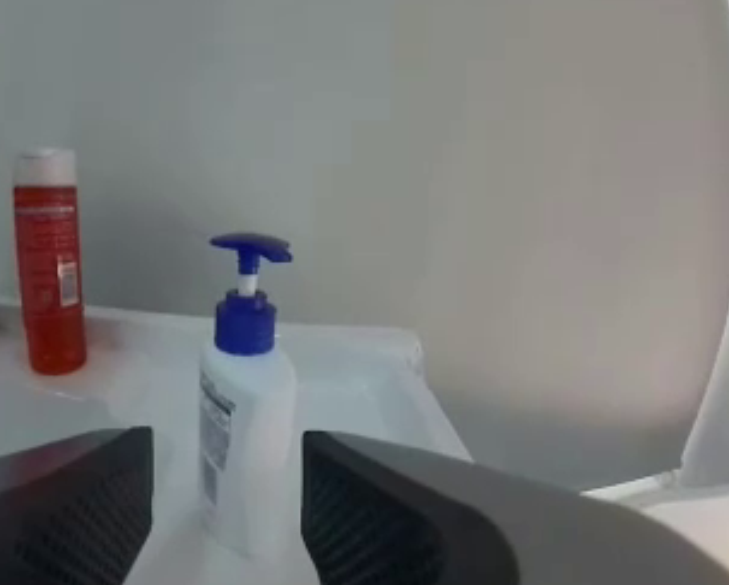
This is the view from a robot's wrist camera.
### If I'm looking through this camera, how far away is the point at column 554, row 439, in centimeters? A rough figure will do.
65 cm.

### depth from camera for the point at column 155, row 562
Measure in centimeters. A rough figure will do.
15 cm.

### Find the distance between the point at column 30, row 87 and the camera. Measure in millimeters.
340 mm.

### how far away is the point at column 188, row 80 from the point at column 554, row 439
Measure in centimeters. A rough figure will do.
82 cm.

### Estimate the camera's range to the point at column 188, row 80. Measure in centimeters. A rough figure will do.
39 cm.

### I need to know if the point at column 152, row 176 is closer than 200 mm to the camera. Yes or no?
No.

